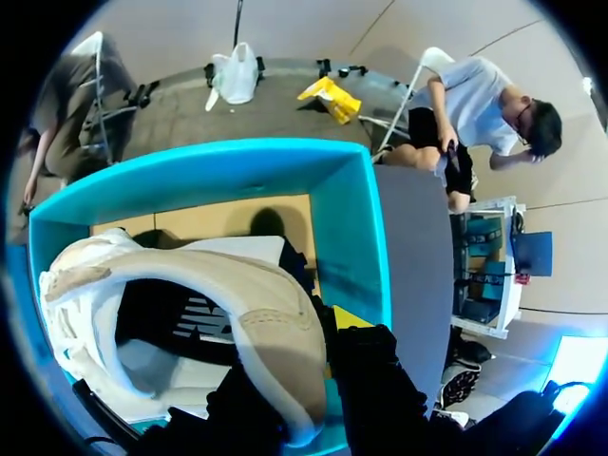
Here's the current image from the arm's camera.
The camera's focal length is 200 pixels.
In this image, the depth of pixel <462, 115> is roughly 62 cm.
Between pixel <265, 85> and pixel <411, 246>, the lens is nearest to pixel <411, 246>.
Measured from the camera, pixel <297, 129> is 108 cm away.
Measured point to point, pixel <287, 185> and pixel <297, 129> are 104 cm apart.
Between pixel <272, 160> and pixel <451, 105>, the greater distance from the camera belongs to pixel <451, 105>.
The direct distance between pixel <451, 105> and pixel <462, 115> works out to 7 cm.
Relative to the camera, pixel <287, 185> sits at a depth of 21 cm.
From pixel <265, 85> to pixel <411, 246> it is 133 cm.
